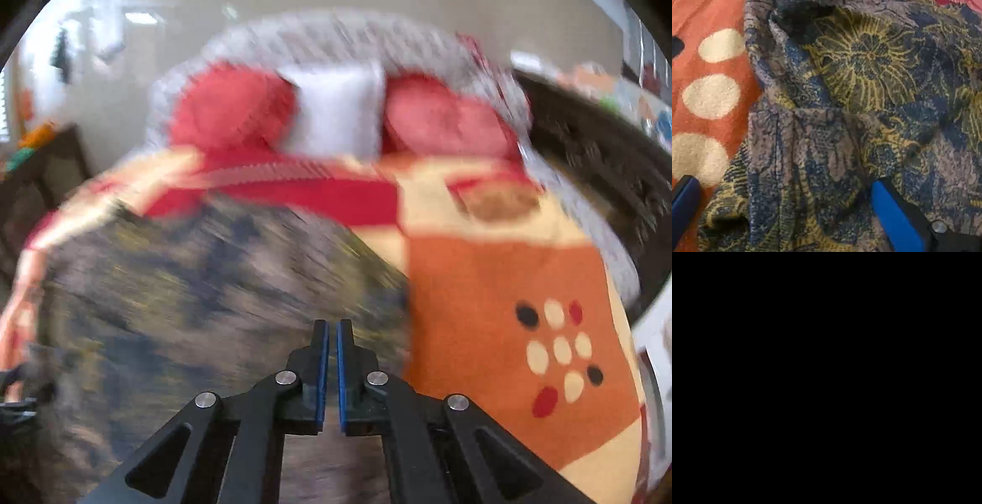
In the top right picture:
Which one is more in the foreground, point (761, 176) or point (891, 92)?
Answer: Comparing how far point (761, 176) and point (891, 92) are from the camera, the nearer is point (761, 176).
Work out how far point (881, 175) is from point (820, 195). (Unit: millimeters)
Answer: The estimated distance from point (820, 195) to point (881, 175) is 40 mm.
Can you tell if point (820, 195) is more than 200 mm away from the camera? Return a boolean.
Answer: false
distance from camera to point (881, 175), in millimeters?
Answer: The z-distance from the camera to point (881, 175) is 119 mm.
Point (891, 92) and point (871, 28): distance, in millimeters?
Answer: Straight-line distance, point (891, 92) to point (871, 28): 53 mm.
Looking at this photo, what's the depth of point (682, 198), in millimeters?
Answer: The estimated depth of point (682, 198) from the camera is 79 mm.
